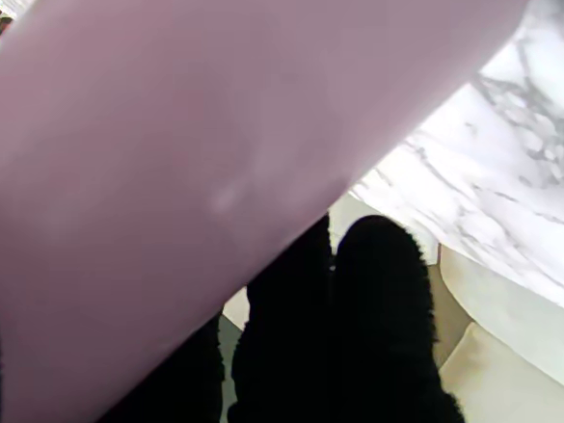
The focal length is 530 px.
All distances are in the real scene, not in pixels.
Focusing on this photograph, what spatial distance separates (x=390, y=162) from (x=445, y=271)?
0.261 m

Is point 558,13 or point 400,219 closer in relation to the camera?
point 558,13

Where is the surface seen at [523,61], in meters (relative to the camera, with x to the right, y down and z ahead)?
(0.063, -0.040, 0.162)

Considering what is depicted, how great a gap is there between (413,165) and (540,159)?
0.091m

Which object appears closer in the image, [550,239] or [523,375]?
[550,239]

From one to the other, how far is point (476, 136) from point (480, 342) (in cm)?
35.4

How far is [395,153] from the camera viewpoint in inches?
11.71

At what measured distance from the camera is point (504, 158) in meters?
0.226

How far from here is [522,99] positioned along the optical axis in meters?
0.180

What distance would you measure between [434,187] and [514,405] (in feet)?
0.939

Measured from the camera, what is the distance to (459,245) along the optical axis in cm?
38.5

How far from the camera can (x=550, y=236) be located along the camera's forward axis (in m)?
0.272

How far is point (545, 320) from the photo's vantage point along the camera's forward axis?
0.502m

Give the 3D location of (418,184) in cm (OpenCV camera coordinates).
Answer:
(7.3, -1.4, 31.9)

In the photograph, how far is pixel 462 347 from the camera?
52.9 cm

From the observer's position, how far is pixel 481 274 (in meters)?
0.529

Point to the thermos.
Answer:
(183, 114)
